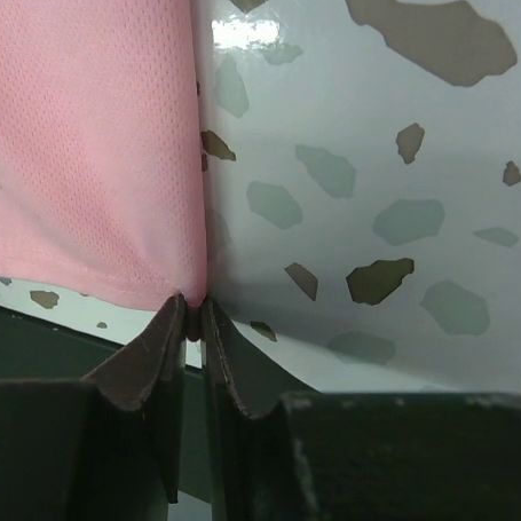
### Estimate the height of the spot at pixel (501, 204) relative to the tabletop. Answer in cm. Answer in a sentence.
Its height is 0.0 cm.

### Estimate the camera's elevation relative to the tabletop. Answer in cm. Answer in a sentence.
It's 9.6 cm up.

